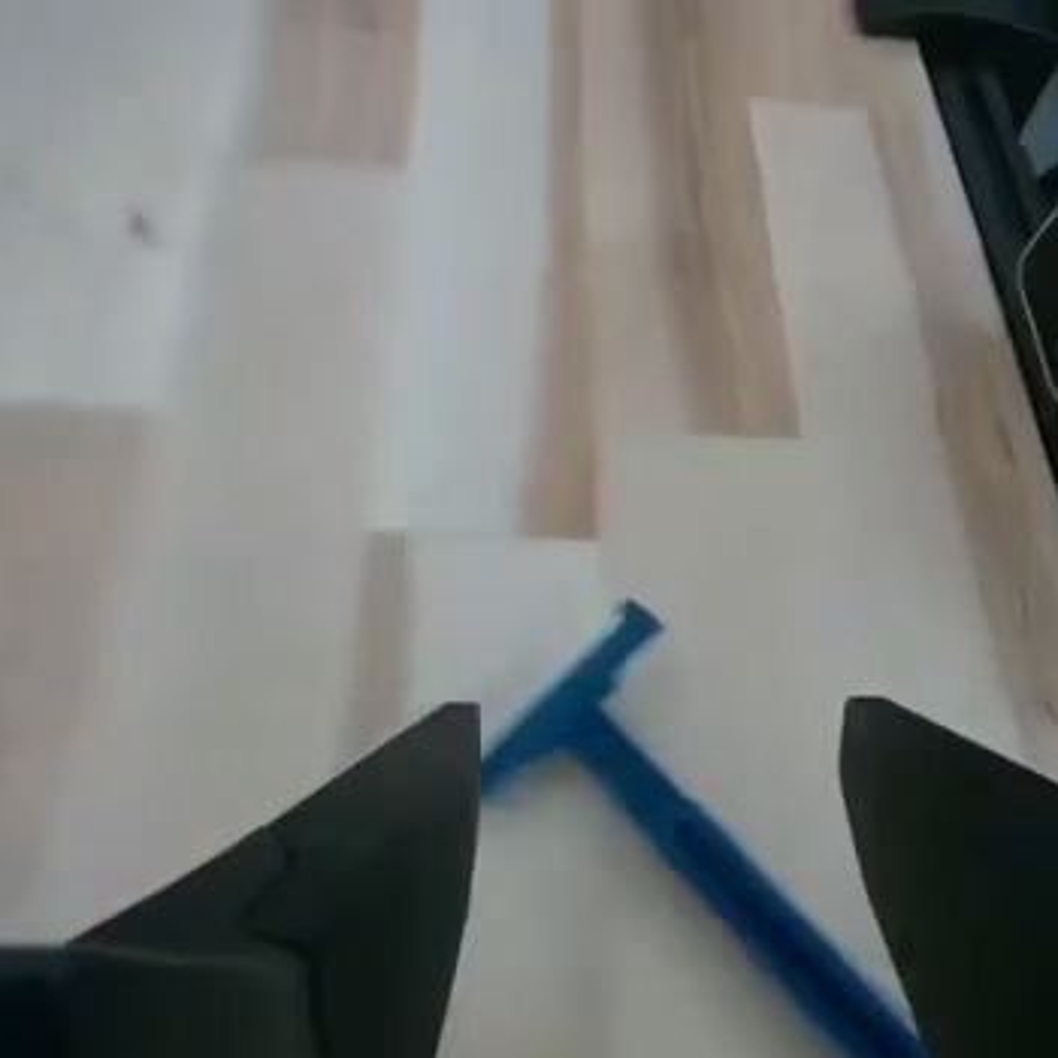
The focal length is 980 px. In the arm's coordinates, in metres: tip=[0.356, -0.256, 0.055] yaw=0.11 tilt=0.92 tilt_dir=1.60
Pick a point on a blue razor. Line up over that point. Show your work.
Blue razor: pixel (651, 814)
Going straight down, the gripper lands at: (602, 884)
Error right in the image ≈ 0.007 m
Error up in the image ≈ 0.010 m
Image right, in the arm's axes = (cos(yaw), sin(yaw)) = (cos(0.11), sin(0.11)) = (0.994, 0.110)
Image up, in the arm's axes = (-sin(yaw), cos(yaw)) = (-0.110, 0.994)
Move = error right × image right + error up × image up = 0.007 × (0.994, 0.110) + 0.010 × (-0.110, 0.994) = (0.006, 0.011) m
Target = tip + move = (0.356, -0.256) + (0.006, 0.011) = (0.362, -0.245) m
Length of the move = √(0.006² + 0.011²) = 0.013 m
Lined up before moving (within 0.02 m)? 0.013 < 0.02, so yes
